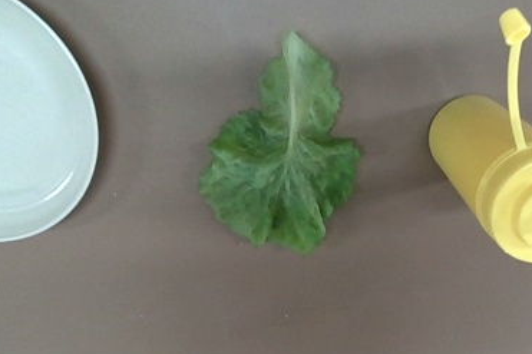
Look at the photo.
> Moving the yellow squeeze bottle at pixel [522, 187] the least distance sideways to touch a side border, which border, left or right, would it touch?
right
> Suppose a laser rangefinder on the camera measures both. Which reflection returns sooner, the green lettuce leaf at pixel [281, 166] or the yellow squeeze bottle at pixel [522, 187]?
the yellow squeeze bottle
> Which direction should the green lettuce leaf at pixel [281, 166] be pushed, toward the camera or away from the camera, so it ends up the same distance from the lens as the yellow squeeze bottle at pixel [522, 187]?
toward the camera
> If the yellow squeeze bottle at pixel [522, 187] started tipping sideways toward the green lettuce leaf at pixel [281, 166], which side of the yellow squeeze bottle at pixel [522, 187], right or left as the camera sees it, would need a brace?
left
